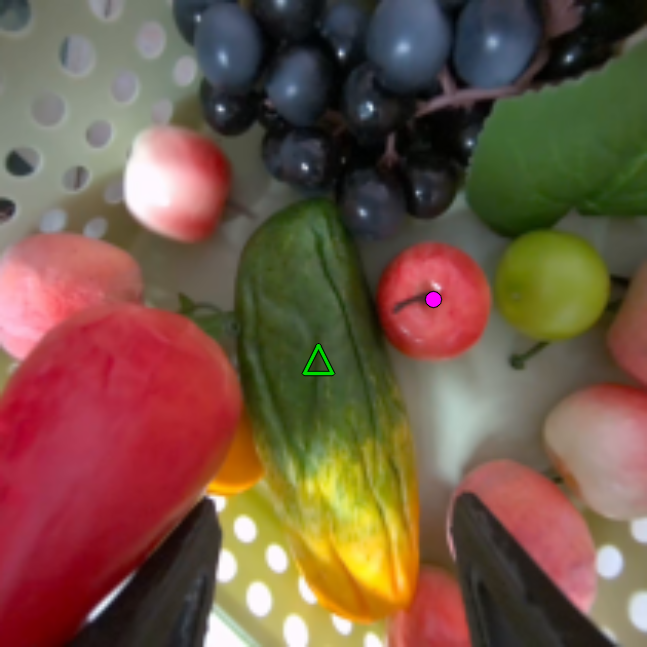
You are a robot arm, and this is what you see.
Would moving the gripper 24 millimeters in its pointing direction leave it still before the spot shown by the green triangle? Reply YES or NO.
YES
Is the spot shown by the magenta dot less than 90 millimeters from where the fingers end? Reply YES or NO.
YES
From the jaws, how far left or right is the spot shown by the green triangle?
left: 4 millimeters
